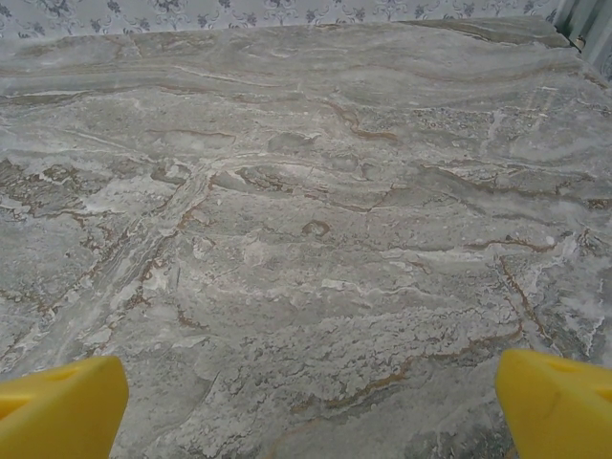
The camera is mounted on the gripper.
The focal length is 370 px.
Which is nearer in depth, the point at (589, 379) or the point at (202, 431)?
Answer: point at (589, 379)
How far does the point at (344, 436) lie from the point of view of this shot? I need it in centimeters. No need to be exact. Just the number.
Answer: 14
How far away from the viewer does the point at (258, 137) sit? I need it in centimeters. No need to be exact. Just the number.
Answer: 26
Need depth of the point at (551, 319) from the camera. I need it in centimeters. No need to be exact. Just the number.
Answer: 17
